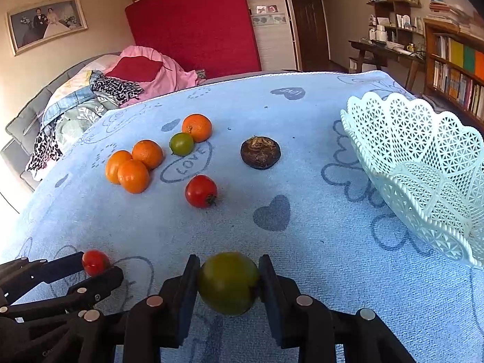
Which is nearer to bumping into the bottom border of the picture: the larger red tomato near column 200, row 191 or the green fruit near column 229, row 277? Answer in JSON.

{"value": "the green fruit"}

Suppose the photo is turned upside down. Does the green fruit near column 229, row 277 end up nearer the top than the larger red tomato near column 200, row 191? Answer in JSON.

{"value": "yes"}

